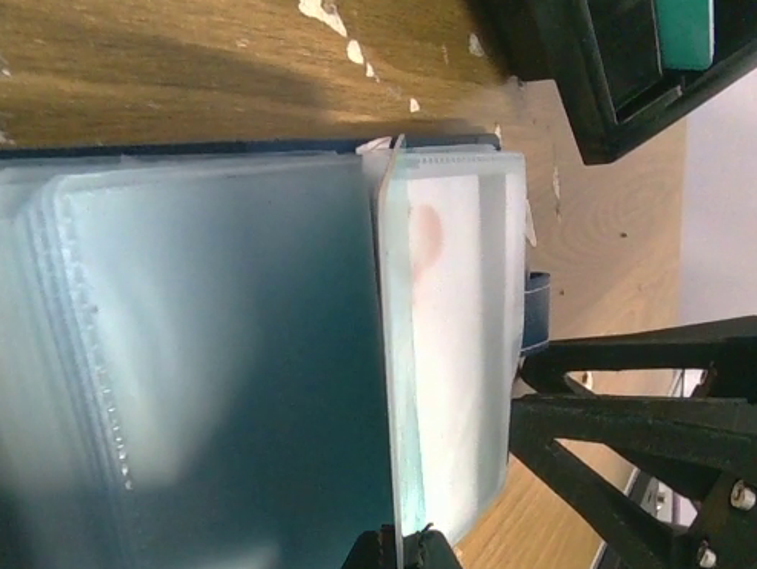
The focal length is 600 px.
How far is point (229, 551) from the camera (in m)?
0.082
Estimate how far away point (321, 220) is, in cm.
9.3
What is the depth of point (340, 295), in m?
0.100
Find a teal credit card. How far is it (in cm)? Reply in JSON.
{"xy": [685, 0], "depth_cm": 13.6}
